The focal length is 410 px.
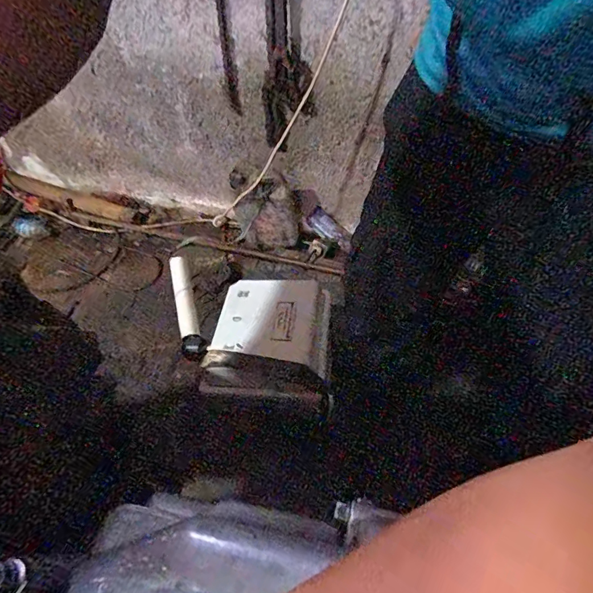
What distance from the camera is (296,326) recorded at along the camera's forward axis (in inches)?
14.58

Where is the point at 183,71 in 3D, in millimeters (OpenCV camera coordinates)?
(-309, -614, 1128)

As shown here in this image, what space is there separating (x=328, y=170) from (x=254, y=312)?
979 mm

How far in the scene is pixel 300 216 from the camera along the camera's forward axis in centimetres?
135.0

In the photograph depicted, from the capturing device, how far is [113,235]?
1.465 meters

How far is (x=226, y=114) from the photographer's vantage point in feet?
3.911

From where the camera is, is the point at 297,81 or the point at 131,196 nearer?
the point at 297,81

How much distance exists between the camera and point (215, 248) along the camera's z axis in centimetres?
138.8

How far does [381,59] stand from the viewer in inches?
38.86

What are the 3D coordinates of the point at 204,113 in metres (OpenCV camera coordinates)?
(-0.271, -0.536, 1.209)

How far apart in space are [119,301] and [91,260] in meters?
0.217

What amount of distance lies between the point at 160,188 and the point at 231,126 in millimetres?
406

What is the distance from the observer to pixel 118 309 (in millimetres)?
1282

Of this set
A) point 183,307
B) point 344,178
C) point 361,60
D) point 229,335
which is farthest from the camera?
point 344,178

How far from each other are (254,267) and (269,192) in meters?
0.245

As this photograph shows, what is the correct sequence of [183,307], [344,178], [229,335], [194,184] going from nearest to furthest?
[229,335] < [183,307] < [344,178] < [194,184]

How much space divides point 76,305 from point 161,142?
583 millimetres

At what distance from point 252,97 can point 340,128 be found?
0.259 meters

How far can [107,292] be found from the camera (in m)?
1.329

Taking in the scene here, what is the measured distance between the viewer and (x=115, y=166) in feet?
4.791

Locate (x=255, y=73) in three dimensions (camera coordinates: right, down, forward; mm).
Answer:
(-108, -590, 1090)

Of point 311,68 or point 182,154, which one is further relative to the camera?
point 182,154

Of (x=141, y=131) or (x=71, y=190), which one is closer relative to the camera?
(x=141, y=131)
